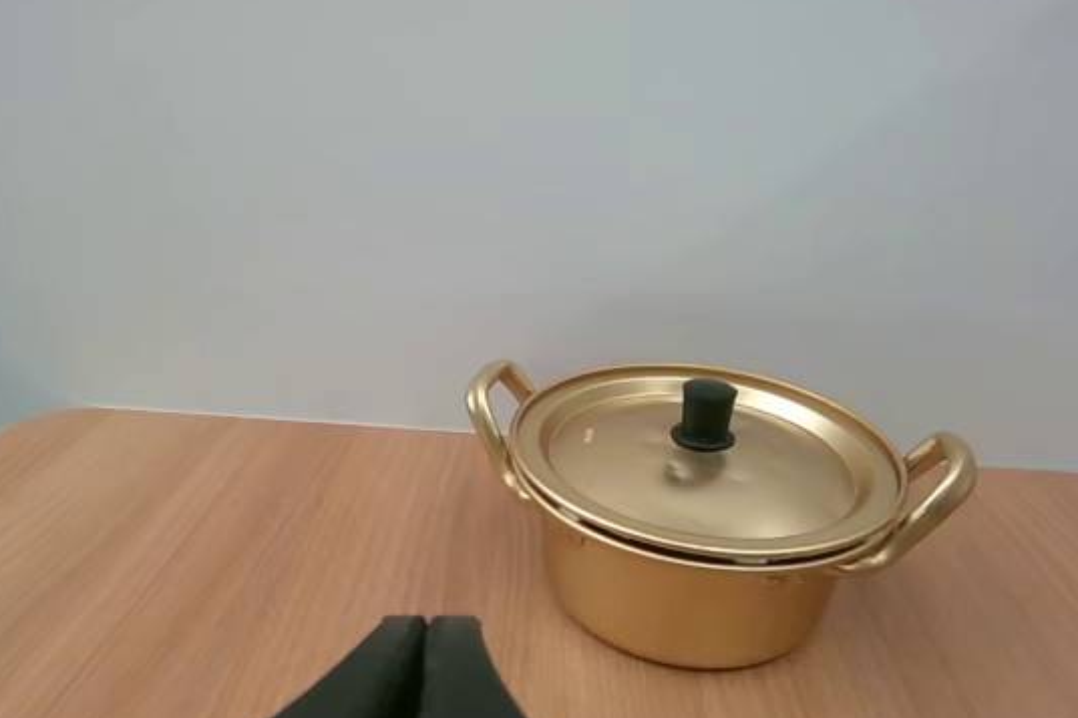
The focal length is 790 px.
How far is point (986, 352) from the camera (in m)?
0.453
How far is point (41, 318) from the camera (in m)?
0.492
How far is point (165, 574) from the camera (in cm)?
36.8
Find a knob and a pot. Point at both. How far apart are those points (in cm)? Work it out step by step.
Knob: at (708, 399), depth ≈ 32.3 cm
Pot: at (708, 499), depth ≈ 30.2 cm
Gap across the image ≈ 4.1 cm
Depth gap = 32.3 − 30.2 = 2.1 cm
Straight-line distance = √(gap across the image² + depth gap²) = √(4.1² + 2.1²) = 4.6 cm
